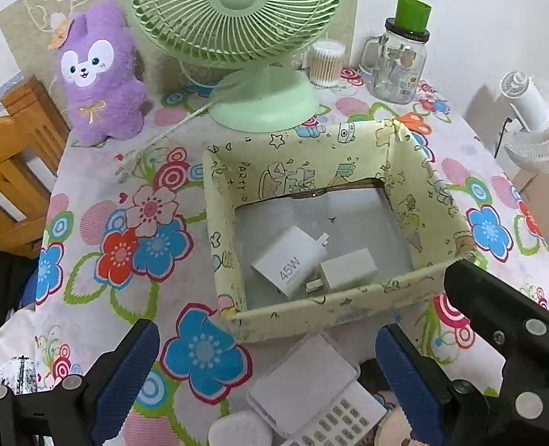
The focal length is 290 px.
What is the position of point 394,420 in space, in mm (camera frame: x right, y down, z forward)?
(108, 170, 195)

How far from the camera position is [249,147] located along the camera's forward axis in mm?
252

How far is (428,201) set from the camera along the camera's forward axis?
236 millimetres

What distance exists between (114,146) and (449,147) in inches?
20.80

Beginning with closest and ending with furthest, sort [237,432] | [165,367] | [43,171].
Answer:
[237,432] < [165,367] < [43,171]

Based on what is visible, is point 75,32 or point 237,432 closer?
point 237,432

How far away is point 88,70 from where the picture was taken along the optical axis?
30.4cm

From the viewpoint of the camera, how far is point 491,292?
7.3 centimetres

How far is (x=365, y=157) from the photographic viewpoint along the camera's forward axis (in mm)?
287

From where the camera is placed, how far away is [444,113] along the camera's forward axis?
44.2cm

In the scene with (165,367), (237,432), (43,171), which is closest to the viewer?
(237,432)

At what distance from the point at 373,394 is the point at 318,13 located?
0.37 m

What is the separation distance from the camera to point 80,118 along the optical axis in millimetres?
345

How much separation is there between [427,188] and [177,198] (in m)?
0.27

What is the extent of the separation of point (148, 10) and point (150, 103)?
0.883 feet

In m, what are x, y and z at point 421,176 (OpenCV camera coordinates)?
(0.137, -0.045, 0.243)

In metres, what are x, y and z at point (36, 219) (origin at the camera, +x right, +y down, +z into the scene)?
(-0.591, -0.022, 0.542)

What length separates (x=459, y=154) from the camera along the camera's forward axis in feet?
1.26

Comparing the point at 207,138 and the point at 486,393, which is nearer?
the point at 486,393

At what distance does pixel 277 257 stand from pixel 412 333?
15.4 cm

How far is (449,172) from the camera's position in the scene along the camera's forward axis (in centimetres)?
36.0

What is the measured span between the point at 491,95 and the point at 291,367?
94.8 cm
